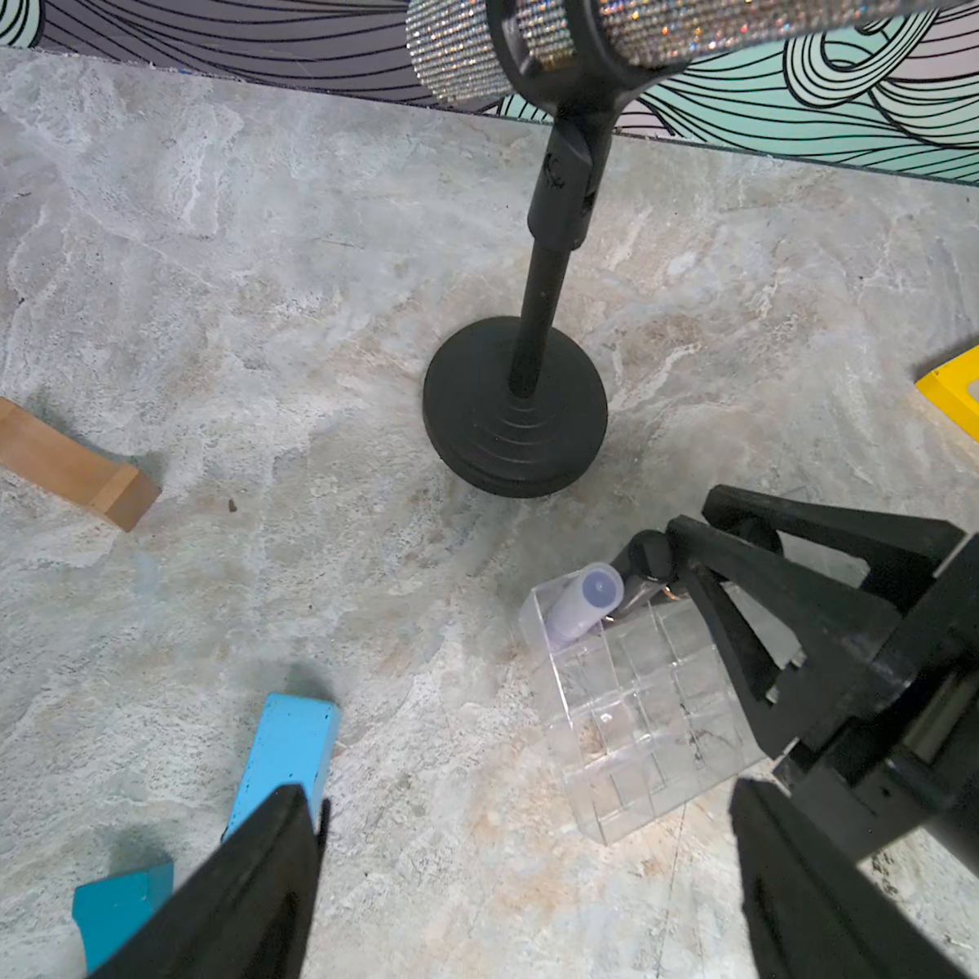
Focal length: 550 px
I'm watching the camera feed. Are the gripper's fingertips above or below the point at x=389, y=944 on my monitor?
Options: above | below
above
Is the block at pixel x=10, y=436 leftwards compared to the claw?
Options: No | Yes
Yes
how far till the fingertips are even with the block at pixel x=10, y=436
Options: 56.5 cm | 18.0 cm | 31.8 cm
18.0 cm
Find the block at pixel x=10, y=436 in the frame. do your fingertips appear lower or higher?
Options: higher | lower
lower
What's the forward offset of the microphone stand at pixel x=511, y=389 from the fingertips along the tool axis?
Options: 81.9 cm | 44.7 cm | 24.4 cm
24.4 cm
